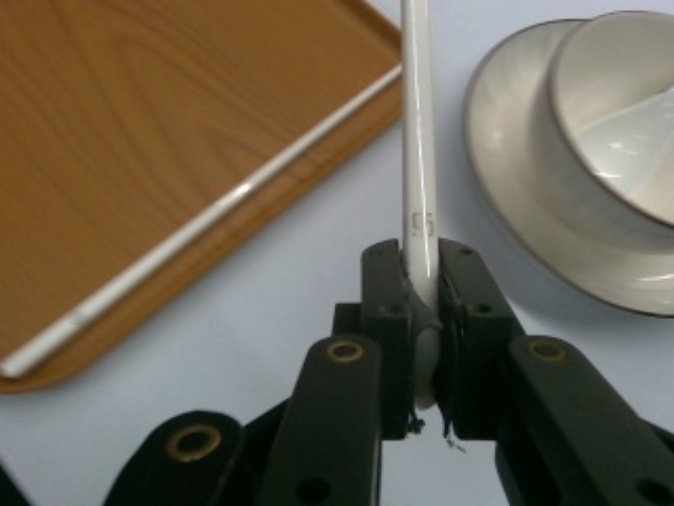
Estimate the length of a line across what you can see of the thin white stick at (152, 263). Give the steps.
Actual size ≈ 22.1 cm
Edge pixels: (2, 376), (383, 90)
Apparent size = √((383 − 2)² + (376 − 90)²) = 476 px
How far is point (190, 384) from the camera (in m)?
0.194
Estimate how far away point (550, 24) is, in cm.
26.4
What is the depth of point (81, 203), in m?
0.212
